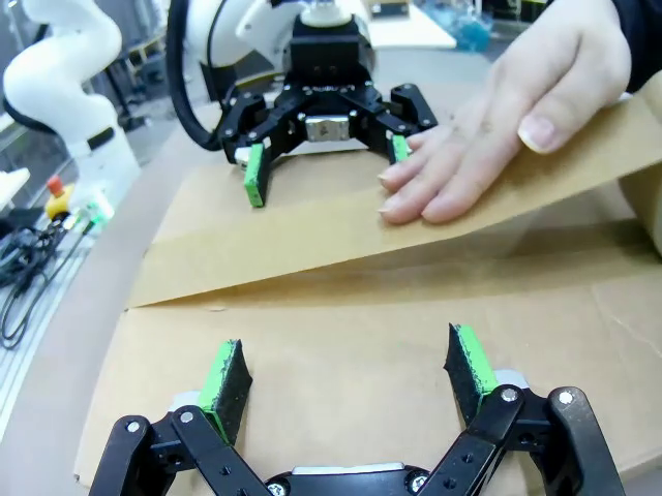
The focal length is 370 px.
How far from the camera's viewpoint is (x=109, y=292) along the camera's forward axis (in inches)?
13.64

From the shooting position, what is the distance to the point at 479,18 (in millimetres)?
3299

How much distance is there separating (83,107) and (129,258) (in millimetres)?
323

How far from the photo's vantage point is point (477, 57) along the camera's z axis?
10.836ft

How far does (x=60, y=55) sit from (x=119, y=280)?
0.397 meters

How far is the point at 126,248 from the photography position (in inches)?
15.49

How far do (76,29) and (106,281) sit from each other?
43.5 centimetres

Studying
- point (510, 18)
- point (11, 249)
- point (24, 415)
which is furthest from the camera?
point (510, 18)

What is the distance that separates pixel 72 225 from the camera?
0.606 meters

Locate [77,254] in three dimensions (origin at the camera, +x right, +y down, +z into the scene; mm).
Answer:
(-469, -6, 590)

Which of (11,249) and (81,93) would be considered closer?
(81,93)

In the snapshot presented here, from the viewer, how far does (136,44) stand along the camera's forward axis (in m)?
3.648

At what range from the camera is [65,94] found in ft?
1.480

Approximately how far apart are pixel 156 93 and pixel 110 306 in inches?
155.83

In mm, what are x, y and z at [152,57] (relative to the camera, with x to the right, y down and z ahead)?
(-2048, -2305, 3577)

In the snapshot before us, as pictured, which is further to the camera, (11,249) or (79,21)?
(11,249)

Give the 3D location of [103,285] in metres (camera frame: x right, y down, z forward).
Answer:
(-0.244, 0.030, 0.355)

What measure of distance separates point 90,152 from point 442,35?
120.9cm

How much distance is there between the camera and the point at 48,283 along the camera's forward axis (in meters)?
0.558

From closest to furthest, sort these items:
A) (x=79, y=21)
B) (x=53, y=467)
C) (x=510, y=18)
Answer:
(x=53, y=467) < (x=79, y=21) < (x=510, y=18)

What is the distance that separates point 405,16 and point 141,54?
141.27 inches

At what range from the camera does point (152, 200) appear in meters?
0.456

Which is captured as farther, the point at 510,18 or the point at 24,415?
the point at 510,18
